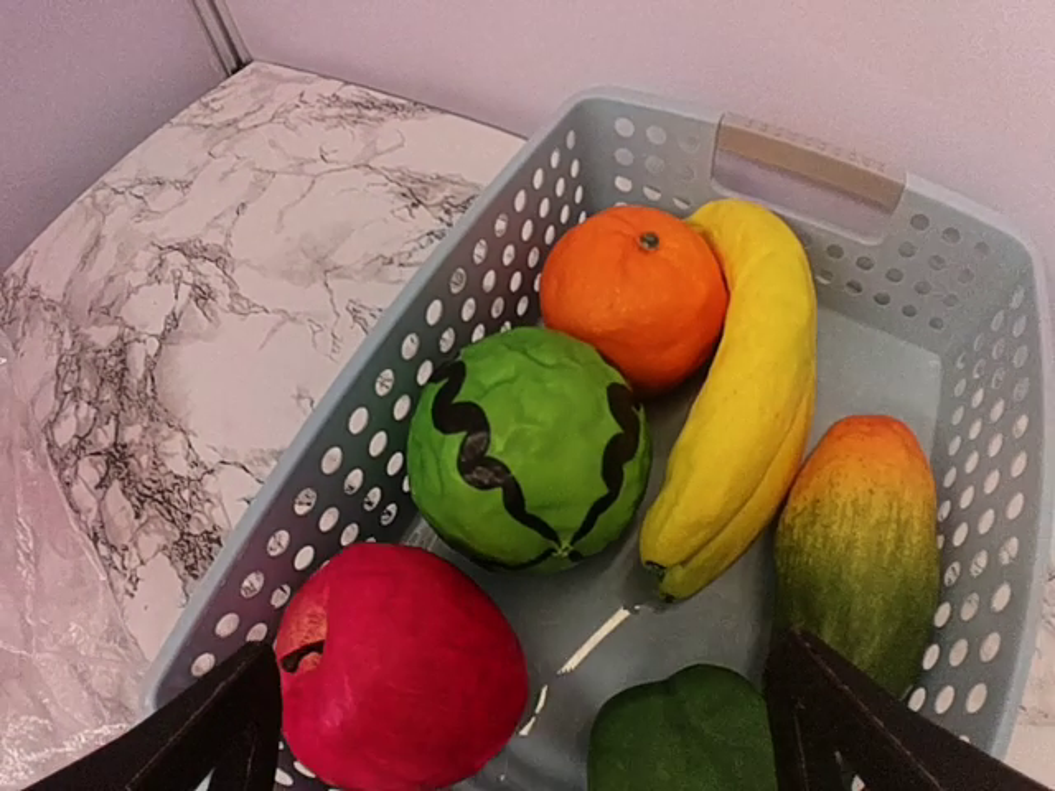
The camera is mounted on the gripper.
Operator: In a mirror-image copy of this photo, is the watermelon ball near [529, 452] to the right or left of the yellow banana near [745, 412]?
Robot: right
Operator: If this image were projected onto a thin screen and watched from behind the screen, would the watermelon ball near [529, 452] appear to the right or left of the yellow banana near [745, 412]?
Robot: right
Operator: Reading the image from its top edge downward, does the red fruit near [404, 671] come before the watermelon ball near [529, 452]?
Robot: no
